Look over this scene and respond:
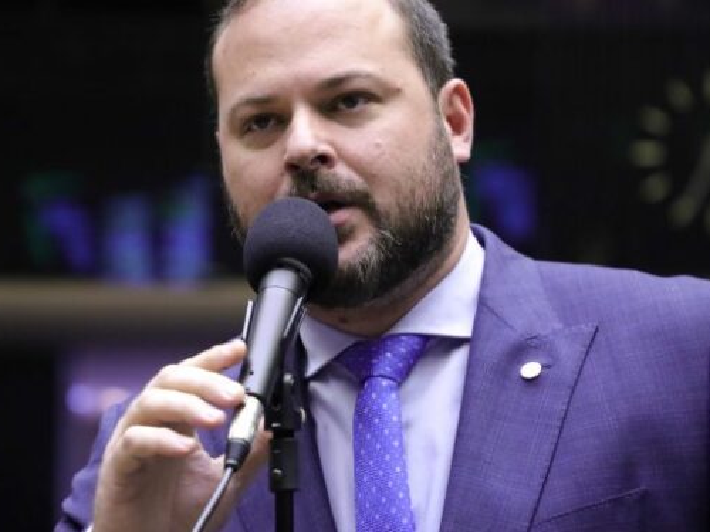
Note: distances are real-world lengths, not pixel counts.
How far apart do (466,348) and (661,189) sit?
8194 mm

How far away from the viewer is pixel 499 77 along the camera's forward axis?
12688mm

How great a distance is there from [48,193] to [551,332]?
8.62 meters

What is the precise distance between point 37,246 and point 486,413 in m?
8.85

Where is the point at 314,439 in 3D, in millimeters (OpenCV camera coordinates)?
(-56, 240, 4625)

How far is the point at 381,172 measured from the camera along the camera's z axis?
4477mm

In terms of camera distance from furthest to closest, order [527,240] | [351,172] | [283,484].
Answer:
[527,240], [351,172], [283,484]

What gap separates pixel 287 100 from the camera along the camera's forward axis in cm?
453

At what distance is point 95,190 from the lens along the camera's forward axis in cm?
1303

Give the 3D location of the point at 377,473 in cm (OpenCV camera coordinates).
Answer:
(3, 27, 436)

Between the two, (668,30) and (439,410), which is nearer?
(439,410)

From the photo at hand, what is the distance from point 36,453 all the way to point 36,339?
72 centimetres

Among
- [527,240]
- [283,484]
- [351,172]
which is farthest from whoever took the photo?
[527,240]

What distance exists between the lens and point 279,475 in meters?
3.63

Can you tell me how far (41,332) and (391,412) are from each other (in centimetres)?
919

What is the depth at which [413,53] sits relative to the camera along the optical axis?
4791mm

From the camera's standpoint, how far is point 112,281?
13.1 m

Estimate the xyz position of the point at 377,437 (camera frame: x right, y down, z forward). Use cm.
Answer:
(3, 23, 444)

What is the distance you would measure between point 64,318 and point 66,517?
8693mm

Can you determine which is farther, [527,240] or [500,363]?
[527,240]

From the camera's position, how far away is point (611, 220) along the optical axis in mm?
12725

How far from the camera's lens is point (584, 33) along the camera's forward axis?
12802mm

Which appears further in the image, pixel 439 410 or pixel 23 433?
pixel 23 433
